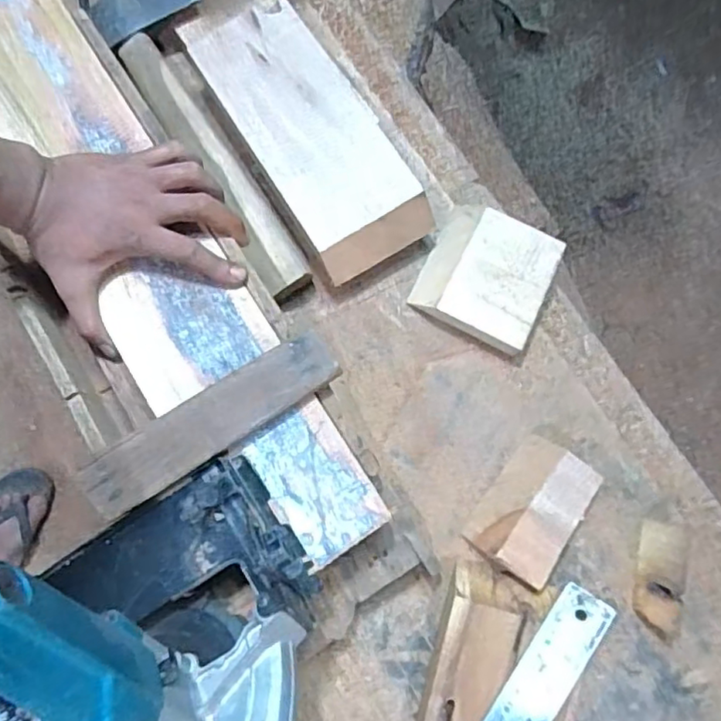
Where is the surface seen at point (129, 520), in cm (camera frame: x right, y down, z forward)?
(-16.1, 11.1, 42.2)

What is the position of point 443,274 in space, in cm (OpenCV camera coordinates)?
(7.2, -7.6, 54.2)

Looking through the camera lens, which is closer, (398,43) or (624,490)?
(624,490)

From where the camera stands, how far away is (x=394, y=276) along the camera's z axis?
1.850 feet

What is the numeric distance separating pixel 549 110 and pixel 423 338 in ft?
4.12

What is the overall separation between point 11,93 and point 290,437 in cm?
37.6

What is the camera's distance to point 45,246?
420 millimetres

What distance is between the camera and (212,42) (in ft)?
1.80

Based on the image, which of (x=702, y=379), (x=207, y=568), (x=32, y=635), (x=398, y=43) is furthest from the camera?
(x=702, y=379)

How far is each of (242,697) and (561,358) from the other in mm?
372

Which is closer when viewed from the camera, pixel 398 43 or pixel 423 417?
pixel 423 417

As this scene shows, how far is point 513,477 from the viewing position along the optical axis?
0.53 meters

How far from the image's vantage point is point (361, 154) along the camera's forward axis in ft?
1.73

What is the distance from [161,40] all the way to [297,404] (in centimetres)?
41.2

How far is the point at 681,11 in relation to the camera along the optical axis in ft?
5.33

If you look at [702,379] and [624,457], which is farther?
[702,379]

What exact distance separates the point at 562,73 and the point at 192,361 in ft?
4.94

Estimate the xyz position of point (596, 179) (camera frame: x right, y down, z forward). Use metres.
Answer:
(0.584, -0.451, 1.547)

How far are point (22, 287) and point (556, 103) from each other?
1467 mm

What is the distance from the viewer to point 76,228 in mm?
418

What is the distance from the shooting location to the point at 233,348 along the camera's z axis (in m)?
0.45

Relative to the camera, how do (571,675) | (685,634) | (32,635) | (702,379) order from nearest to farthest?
(32,635) → (571,675) → (685,634) → (702,379)

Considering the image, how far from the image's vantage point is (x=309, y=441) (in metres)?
0.44
